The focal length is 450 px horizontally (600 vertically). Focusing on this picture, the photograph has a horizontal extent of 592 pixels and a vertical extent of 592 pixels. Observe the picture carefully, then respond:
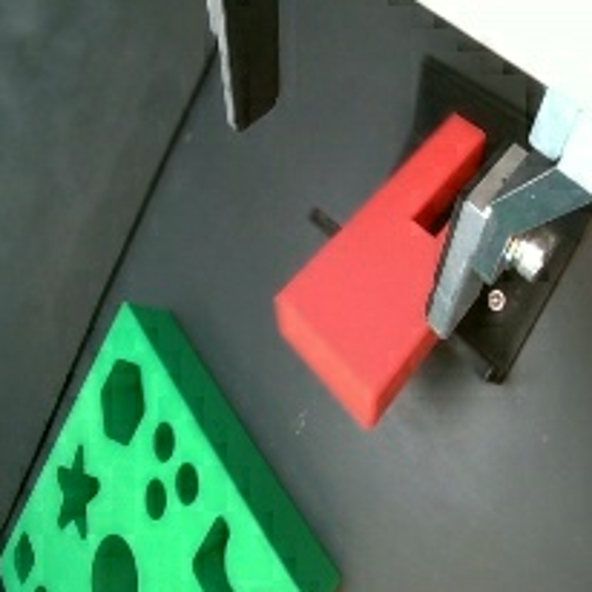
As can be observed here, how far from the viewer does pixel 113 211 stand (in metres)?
0.437

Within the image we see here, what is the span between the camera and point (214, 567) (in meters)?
0.326

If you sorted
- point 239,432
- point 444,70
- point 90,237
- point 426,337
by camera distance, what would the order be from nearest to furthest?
point 426,337, point 444,70, point 239,432, point 90,237

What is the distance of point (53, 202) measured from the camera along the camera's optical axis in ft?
1.394

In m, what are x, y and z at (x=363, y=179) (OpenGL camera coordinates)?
(0.051, 0.065, -0.334)

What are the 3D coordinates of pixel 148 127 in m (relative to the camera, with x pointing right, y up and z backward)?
(-0.139, 0.119, -0.423)

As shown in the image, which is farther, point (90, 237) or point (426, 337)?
point (90, 237)

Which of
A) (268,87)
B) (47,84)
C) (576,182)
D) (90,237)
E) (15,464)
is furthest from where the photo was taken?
(15,464)

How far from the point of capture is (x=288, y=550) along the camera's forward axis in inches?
11.53

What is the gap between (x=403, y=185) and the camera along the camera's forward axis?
25.2 cm

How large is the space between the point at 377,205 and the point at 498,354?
0.104 metres

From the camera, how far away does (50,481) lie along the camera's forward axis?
0.396m

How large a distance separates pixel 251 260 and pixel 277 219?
3.4 cm

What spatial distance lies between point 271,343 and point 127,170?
19.7 centimetres

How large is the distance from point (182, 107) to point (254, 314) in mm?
171

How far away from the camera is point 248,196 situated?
1.265 feet

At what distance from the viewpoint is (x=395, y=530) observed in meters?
0.295

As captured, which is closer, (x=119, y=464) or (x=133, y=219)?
(x=119, y=464)

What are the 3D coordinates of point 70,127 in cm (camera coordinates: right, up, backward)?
(-20.5, 11.5, -41.1)

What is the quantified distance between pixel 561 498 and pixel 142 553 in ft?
0.927

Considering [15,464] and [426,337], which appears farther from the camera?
[15,464]

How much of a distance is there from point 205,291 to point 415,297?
22.7 cm

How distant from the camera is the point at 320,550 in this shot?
314 millimetres
